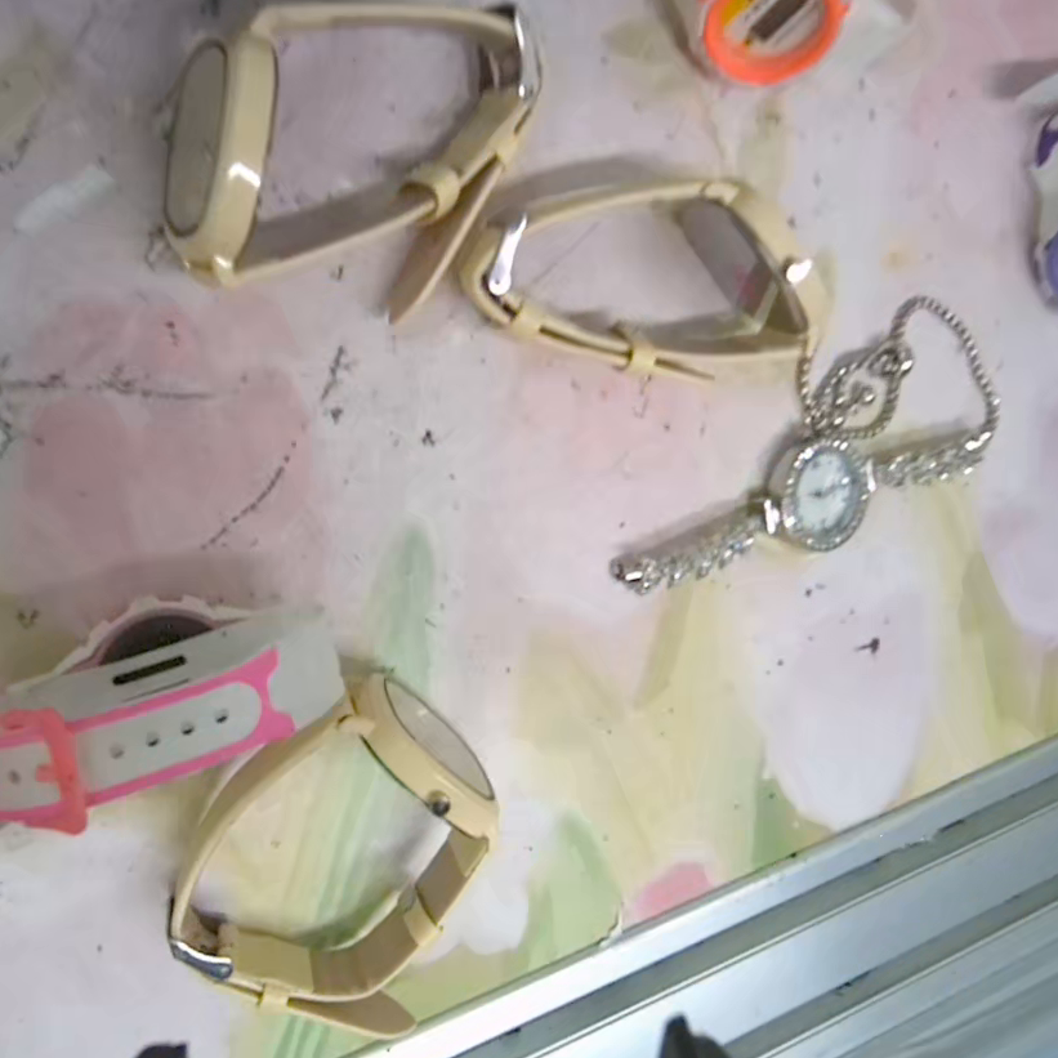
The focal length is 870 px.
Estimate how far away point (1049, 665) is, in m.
0.251
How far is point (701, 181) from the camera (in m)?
0.194
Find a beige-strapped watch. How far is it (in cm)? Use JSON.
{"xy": [321, 981], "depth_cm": 18.0}
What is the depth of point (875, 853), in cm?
24.0
